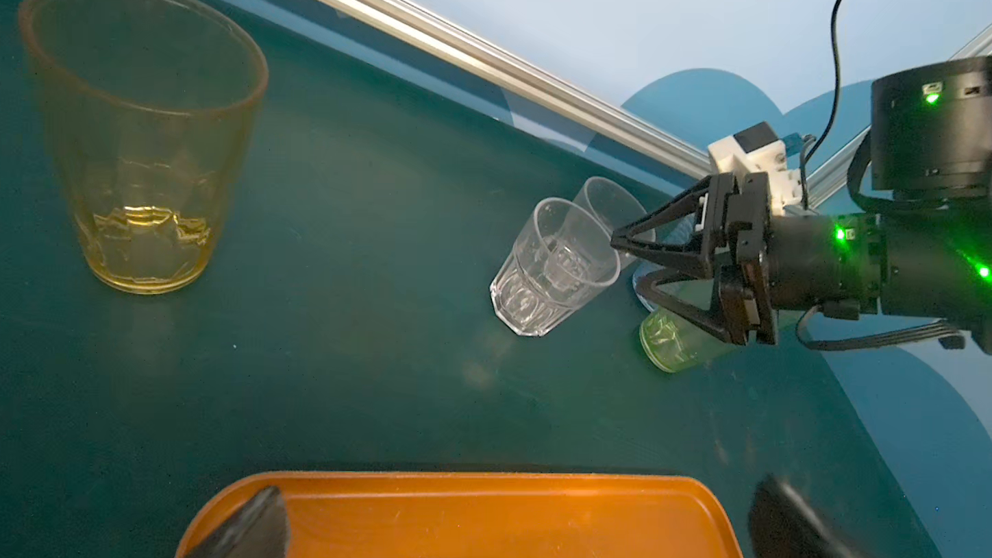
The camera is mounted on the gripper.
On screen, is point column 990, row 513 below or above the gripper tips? below
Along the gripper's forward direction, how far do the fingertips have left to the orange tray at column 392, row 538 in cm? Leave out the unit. 9.5
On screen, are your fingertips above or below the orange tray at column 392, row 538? above
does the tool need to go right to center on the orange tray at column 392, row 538 no
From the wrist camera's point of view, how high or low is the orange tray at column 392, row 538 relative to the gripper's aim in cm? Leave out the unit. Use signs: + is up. -16.0
